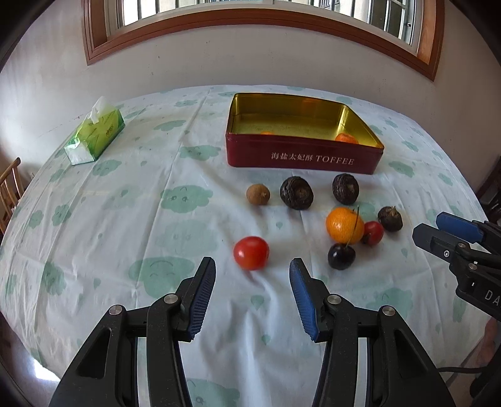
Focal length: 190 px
- Would you mind estimating how wide the red tomato at [251, 252] is?
1: 6 centimeters
2: 3 centimeters
- 2
- Distance of the small red fruit at [373, 231] from the lens?
1: 35 centimeters
2: 17 centimeters
- 2
- What's farther from the viewpoint: the red tomato at [251, 252] or the green tissue pack?
1: the green tissue pack
2: the red tomato
- 1
